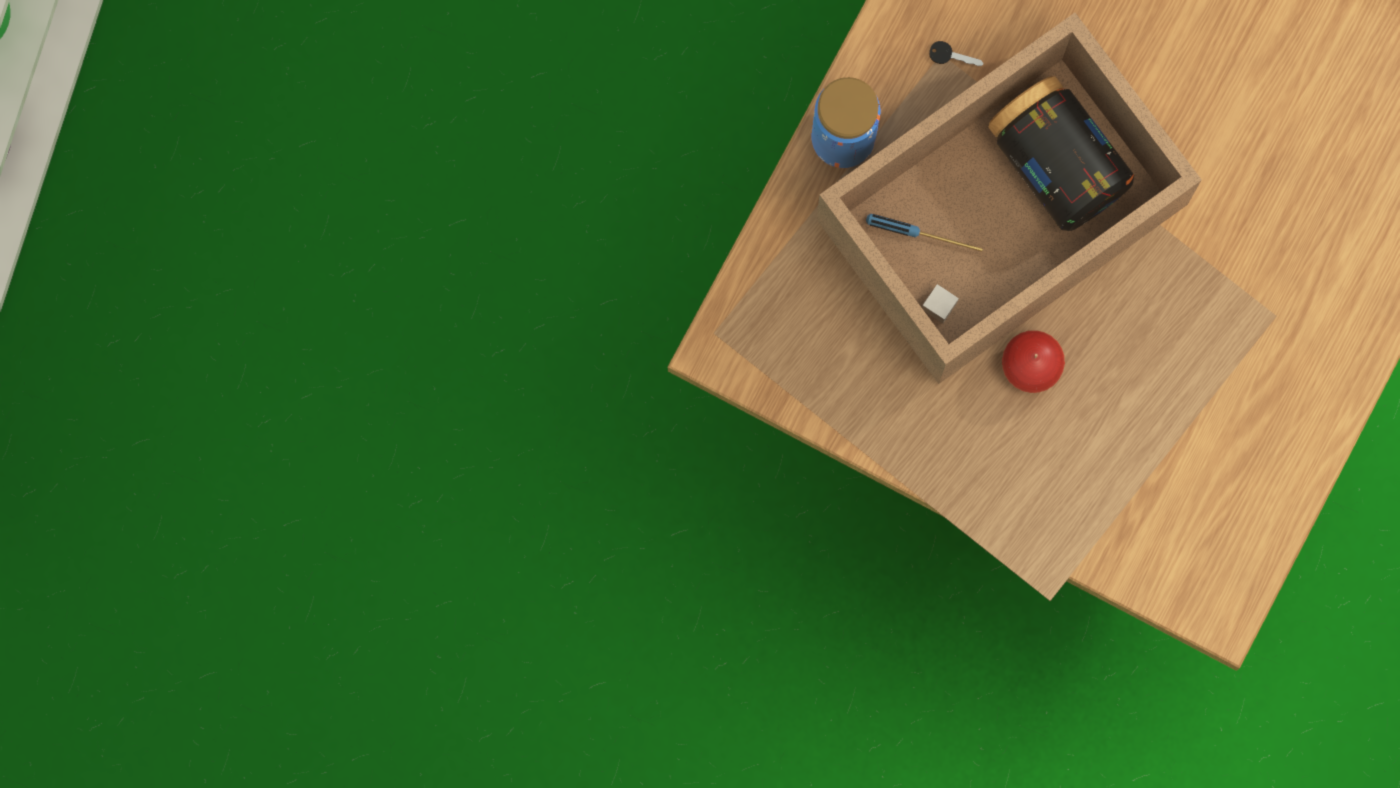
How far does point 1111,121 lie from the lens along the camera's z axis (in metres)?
4.28

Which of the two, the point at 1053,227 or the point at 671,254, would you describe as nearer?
the point at 1053,227

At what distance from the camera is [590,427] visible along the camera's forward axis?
16.558 ft

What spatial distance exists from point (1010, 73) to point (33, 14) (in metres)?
1.24

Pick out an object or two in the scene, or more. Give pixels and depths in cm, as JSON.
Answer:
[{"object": "cube", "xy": [940, 303], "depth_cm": 423.8}, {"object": "jar", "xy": [1061, 153], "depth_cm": 419.7}]

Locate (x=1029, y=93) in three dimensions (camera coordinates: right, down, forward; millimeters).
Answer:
(314, -286, 4209)

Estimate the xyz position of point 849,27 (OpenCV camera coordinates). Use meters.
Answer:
(0.173, -0.425, 5.119)

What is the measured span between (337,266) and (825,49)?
61.7cm

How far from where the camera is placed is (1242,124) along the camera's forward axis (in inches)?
169.07

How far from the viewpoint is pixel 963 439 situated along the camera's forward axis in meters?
4.25

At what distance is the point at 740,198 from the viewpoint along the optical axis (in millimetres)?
5088

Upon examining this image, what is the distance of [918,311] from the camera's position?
414.3 centimetres

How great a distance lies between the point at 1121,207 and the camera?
4278 millimetres

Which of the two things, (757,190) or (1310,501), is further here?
(757,190)

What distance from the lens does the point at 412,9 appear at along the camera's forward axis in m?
5.12

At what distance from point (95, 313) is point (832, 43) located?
90.4 centimetres

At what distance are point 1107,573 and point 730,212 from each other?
100.4 cm

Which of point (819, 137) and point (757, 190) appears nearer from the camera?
point (819, 137)
